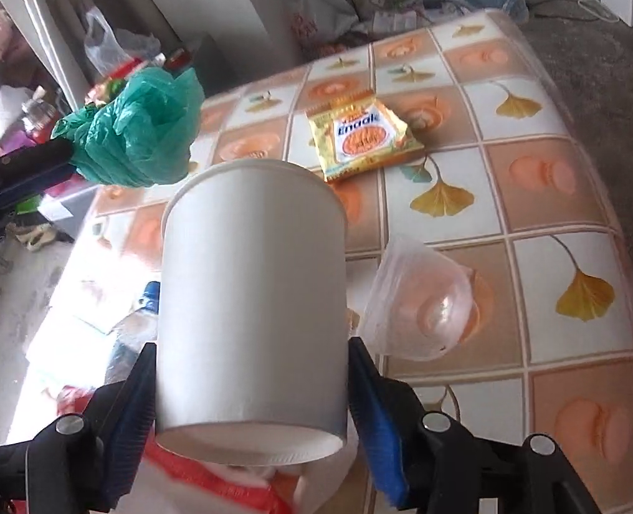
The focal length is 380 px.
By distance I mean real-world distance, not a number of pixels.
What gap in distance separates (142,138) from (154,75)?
32mm

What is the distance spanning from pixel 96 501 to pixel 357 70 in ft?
1.756

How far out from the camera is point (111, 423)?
0.240 ft

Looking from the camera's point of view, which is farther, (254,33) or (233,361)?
(254,33)

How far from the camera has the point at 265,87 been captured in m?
0.531

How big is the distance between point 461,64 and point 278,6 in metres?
1.008

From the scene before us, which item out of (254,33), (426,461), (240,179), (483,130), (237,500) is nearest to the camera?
(426,461)

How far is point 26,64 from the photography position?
0.835 meters

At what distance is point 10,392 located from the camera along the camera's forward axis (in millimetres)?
1027

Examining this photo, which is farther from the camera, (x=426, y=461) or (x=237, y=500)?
(x=237, y=500)

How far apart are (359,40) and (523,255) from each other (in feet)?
3.820

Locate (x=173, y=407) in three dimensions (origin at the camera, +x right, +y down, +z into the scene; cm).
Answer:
(-3.5, 3.9, 8.8)

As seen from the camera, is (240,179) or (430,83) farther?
(430,83)

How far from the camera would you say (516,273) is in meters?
0.252

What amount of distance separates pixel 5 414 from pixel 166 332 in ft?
4.969

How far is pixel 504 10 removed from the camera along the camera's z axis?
45.58 inches

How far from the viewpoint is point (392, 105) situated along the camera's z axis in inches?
15.00

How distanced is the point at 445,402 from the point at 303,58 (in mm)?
1346

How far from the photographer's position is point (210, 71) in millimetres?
905

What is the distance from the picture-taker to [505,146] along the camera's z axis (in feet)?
1.026

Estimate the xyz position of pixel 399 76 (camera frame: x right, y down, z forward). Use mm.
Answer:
(110, -221, 433)

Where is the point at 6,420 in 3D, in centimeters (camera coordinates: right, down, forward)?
(-110.8, 62.0, 97.0)

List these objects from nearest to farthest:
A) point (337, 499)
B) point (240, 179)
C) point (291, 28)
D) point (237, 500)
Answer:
point (240, 179) → point (237, 500) → point (337, 499) → point (291, 28)
